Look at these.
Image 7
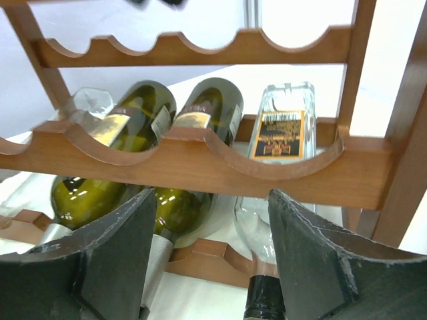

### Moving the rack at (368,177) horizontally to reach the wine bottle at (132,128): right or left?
left

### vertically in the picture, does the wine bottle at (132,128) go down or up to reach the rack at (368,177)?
down

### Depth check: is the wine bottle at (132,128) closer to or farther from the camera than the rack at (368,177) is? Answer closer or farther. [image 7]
farther

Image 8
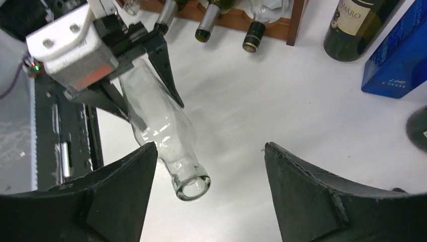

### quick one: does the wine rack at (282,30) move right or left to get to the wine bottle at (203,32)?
left

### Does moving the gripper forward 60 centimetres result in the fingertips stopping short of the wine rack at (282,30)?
no

